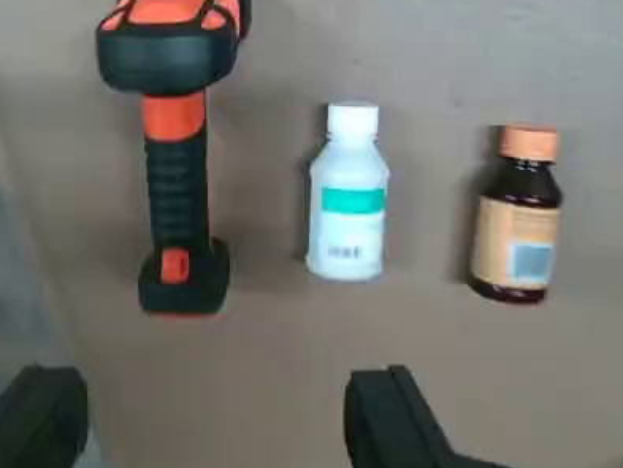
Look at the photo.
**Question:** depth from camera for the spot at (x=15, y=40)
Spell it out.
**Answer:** fourteen inches

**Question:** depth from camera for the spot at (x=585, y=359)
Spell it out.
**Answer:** seventeen inches

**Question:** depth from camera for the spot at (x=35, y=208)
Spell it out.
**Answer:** sixteen inches

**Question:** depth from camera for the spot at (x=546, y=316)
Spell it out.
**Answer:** sixteen inches

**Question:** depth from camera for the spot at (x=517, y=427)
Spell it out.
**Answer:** seventeen inches

